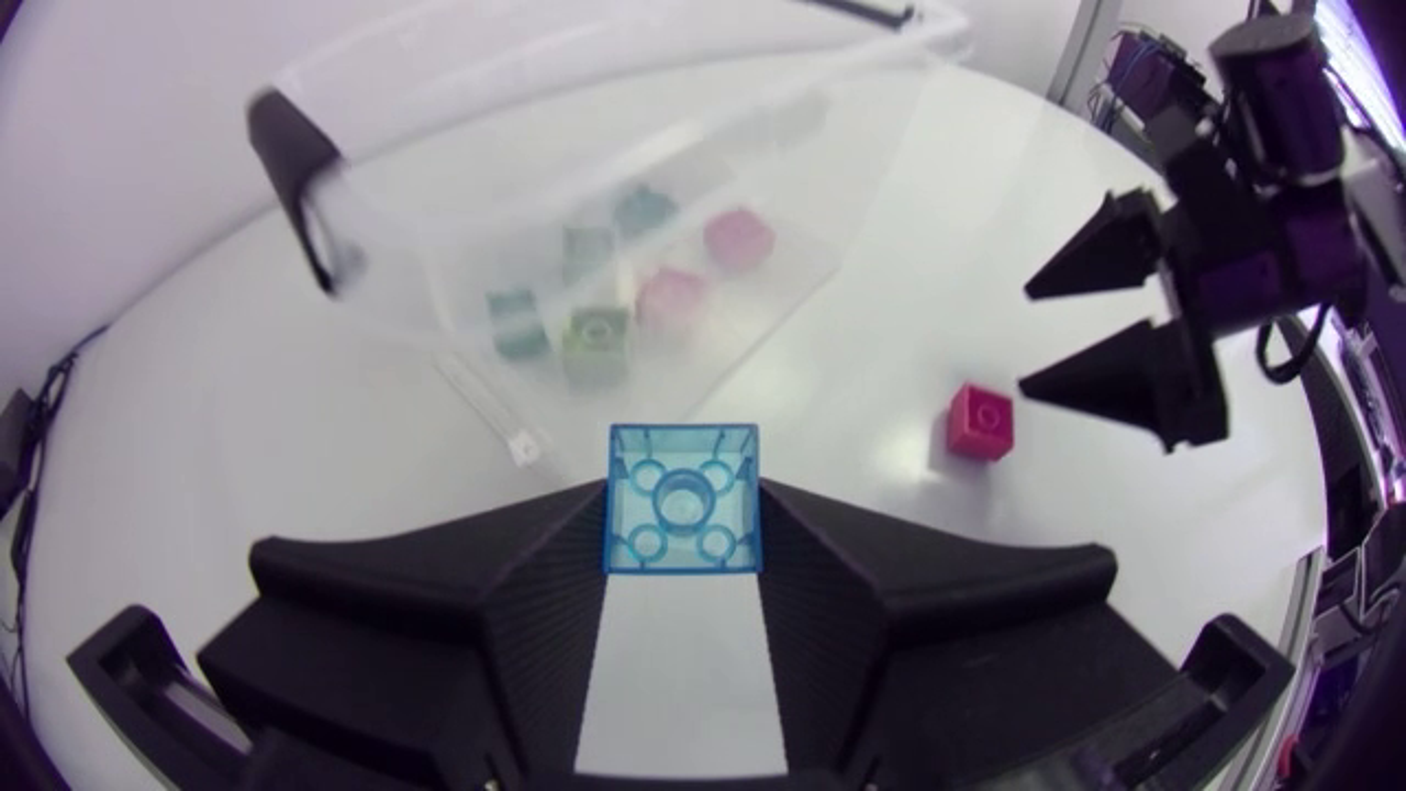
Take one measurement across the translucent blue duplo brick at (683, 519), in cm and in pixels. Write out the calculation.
Real size ≈ 3.2 cm
Edge pixels: (683, 425), (683, 574)
Size in the image = 574 - 425 = 149 px
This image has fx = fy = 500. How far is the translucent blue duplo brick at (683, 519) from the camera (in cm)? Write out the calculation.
Distance from the camera = focal length × real size / size in the image = 500 × 3.2 / 149 = 10.7 cm
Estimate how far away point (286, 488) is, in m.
0.21
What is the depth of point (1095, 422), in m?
0.24
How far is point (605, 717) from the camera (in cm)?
16.0
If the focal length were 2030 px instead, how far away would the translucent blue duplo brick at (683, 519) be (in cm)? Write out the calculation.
Distance from the camera = focal length × real size / size in the image = 2030 × 3.2 / 149 = 43.6 cm
